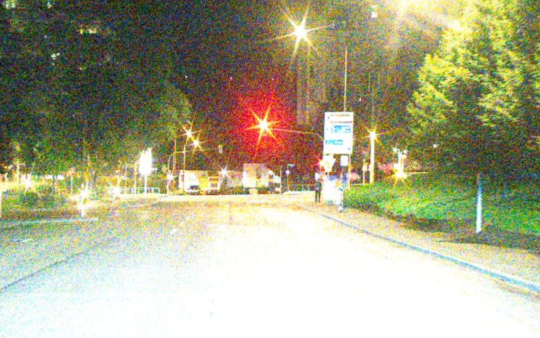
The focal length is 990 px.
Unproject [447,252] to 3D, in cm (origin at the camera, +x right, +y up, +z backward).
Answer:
(403, -179, -2253)

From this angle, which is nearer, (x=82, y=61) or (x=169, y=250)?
(x=169, y=250)

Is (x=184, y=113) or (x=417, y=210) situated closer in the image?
(x=417, y=210)

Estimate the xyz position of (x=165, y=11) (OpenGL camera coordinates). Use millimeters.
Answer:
(-6546, 9374, -62197)

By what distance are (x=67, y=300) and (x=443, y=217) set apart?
2558cm

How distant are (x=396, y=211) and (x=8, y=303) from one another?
109 ft

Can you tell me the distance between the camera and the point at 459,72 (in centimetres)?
2789

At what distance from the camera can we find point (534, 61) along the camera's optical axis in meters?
23.3

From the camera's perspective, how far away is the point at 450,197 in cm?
3986

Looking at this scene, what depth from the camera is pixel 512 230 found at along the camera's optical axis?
91.7 feet

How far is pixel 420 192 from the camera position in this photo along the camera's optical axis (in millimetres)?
47909

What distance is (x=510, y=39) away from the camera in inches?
994

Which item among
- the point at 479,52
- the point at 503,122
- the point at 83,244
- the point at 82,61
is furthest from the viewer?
the point at 82,61

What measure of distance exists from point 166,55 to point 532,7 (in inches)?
1615

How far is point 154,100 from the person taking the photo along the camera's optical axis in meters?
60.8

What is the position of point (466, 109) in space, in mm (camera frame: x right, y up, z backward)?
(5501, 1566, -27820)

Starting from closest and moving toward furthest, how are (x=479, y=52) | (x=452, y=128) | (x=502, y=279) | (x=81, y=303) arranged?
1. (x=81, y=303)
2. (x=502, y=279)
3. (x=479, y=52)
4. (x=452, y=128)

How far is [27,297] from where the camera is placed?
13.1 metres

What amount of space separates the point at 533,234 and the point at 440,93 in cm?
501

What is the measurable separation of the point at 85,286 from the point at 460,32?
1765 cm

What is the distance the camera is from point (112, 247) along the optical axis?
22322 mm

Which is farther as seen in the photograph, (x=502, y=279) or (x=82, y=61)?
(x=82, y=61)

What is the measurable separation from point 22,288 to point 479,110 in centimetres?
1751
